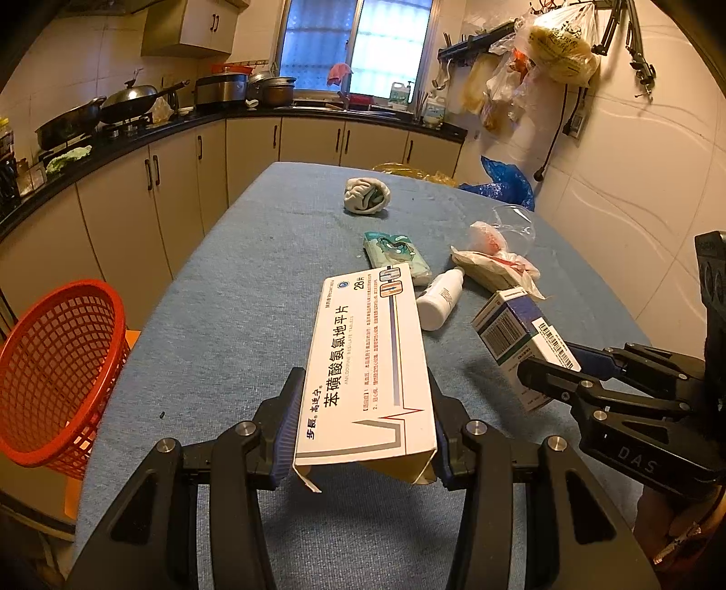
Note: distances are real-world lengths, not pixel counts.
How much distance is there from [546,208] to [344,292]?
0.924 meters

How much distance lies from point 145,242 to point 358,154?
1212 millimetres

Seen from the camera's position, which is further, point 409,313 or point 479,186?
point 479,186

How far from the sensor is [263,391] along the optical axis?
161 mm

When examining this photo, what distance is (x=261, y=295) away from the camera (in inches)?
8.91

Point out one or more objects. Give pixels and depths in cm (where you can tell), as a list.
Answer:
- long white pill carton (368, 363): 10.6 cm
- red mesh basket (55, 377)

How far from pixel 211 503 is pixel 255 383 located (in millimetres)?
124

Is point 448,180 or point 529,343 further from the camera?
point 448,180

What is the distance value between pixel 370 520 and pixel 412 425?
8.4cm

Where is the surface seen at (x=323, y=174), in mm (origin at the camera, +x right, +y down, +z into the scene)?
(-74, -248, 505)

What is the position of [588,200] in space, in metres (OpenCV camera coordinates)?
(0.640, -0.282, 0.549)

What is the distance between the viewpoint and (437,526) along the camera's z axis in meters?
0.111

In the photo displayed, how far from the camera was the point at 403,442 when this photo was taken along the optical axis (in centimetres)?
7.5

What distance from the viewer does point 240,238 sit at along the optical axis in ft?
0.943

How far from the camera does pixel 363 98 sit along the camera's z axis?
163.0 cm

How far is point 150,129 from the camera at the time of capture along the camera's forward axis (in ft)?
2.365

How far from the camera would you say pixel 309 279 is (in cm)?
25.3

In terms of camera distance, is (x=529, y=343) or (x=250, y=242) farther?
(x=250, y=242)
